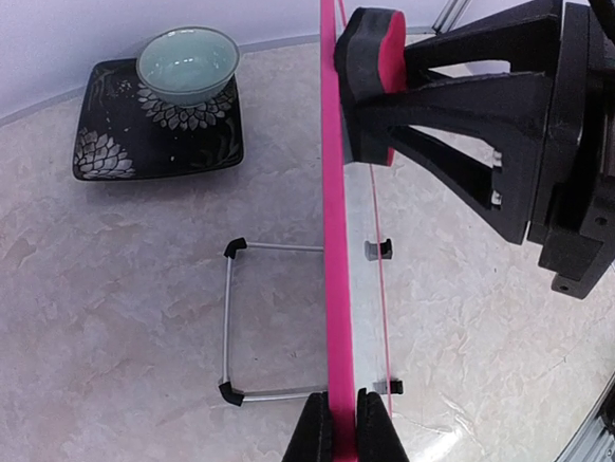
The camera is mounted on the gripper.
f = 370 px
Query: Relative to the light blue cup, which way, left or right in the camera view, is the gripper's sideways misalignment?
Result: Right.
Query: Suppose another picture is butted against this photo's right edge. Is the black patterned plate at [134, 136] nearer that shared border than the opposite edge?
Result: No.
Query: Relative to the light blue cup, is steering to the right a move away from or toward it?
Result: Away from.
